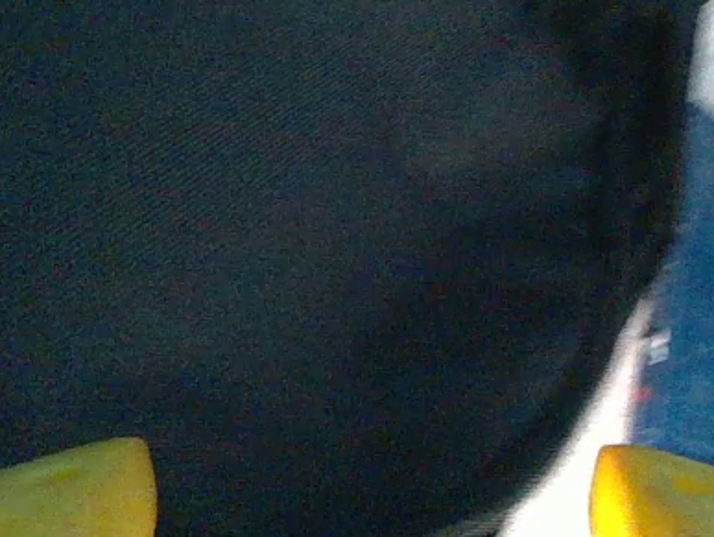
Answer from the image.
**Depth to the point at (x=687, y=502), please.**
0.075 m

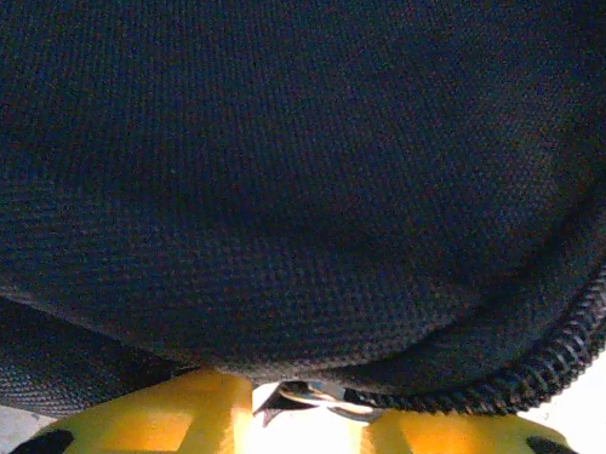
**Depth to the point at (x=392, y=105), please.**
0.086 m

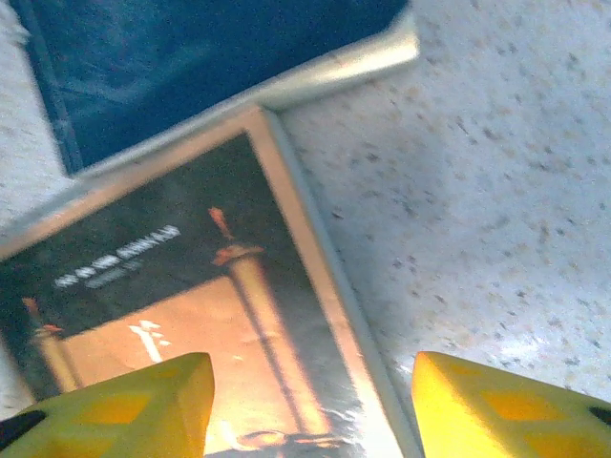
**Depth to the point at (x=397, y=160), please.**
0.119 m

